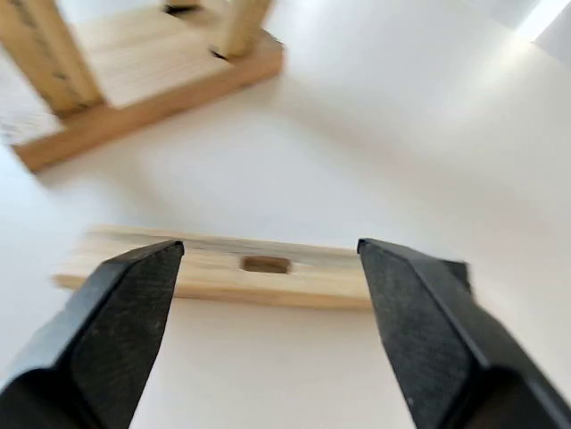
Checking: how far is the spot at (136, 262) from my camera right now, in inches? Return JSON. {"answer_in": 2.9}
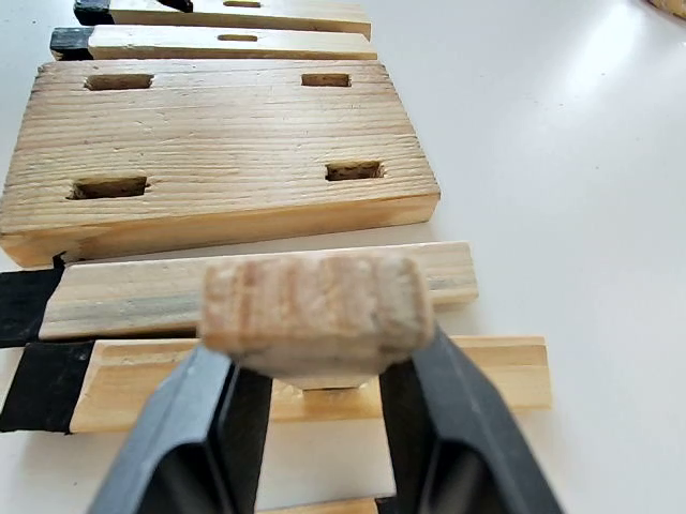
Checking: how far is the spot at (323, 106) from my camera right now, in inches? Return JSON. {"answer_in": 6.5}
